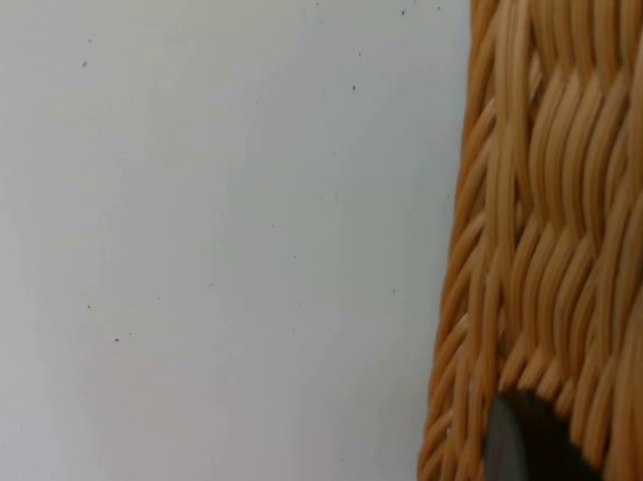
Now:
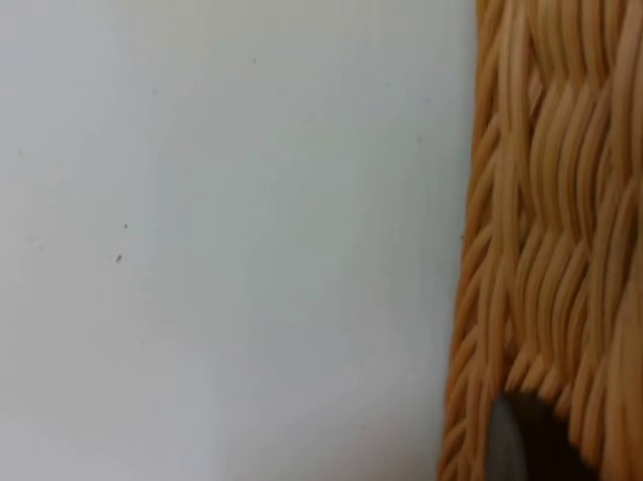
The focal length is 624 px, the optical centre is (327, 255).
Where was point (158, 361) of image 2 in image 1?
[114, 148]
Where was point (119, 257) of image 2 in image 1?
[85, 67]
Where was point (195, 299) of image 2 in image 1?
[141, 106]
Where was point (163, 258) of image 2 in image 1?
[117, 72]
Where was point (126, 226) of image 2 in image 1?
[90, 45]
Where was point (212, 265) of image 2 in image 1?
[153, 83]
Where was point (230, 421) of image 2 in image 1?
[168, 203]
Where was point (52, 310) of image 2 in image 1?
[38, 98]
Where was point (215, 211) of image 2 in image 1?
[156, 43]
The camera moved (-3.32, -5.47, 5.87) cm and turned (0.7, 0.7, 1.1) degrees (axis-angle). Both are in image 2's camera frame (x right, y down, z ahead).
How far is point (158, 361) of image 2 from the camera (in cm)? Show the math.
Match in image 1: (114, 148)
Lens distortion: small
Corrected for the turn = (114, 148) rotated by (-0.7, -0.7, -1.1) degrees = (104, 160)
Parallax in y = 160 − 361 = -201 px
Pixels from centre = 160 − 255 = -95 px
Depth = (focal length × move down − pixels from centre × move ahead) / parallax = (624 × (-5.47) − (-95) × 5.87) / (-201) = (-3413.28 − (-557.65)) / (-201) = -2855.63 / (-201) = 14.2 cm
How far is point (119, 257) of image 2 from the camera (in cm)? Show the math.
Match in image 1: (85, 67)
Lens distortion: small
Corrected for the turn = (85, 67) rotated by (-0.7, -0.7, -1.1) degrees = (74, 79)
Parallax in y = 79 − 257 = -178 px
Pixels from centre = 79 − 255 = -176 px
Depth = (focal length × move down − pixels from centre × move ahead) / parallax = (624 × (-5.47) − (-176) × 5.87) / (-178) = (-3413.28 − (-1033.12)) / (-178) = -2380.16 / (-178) = 13.4 cm
